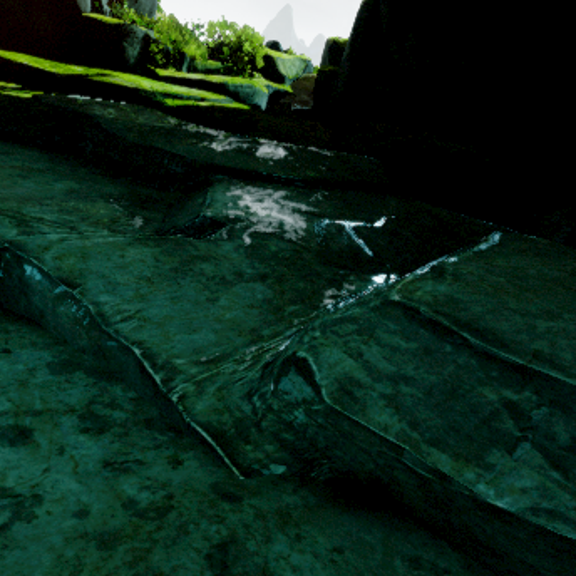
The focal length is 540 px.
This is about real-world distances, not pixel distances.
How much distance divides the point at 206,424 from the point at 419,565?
0.87 m

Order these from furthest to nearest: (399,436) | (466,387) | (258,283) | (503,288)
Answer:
(258,283) > (503,288) > (466,387) > (399,436)

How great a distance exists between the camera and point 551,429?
63.7 inches

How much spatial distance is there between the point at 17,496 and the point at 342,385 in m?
1.12

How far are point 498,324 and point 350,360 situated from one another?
0.66m

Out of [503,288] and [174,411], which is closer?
[174,411]

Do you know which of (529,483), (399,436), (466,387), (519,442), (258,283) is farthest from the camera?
(258,283)

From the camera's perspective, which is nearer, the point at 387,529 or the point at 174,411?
the point at 387,529

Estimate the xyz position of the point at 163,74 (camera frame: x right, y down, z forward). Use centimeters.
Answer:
(-232, -390, 1070)

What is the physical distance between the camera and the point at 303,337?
2213 mm

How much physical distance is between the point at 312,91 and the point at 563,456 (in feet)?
45.1

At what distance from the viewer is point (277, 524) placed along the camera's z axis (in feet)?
5.12

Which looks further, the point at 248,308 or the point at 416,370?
the point at 248,308

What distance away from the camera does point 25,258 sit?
9.85ft

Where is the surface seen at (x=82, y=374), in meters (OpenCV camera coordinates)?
(-0.88, 0.38, 2.29)

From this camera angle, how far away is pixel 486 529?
148 cm

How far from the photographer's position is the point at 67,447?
1779mm

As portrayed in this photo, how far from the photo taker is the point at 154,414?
80.2 inches

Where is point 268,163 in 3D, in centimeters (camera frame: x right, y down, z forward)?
(-19, -127, 588)

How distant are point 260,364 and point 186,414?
0.45 meters

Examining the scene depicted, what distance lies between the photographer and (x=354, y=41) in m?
12.2

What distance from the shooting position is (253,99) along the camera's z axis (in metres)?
11.8

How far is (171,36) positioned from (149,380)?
11128mm
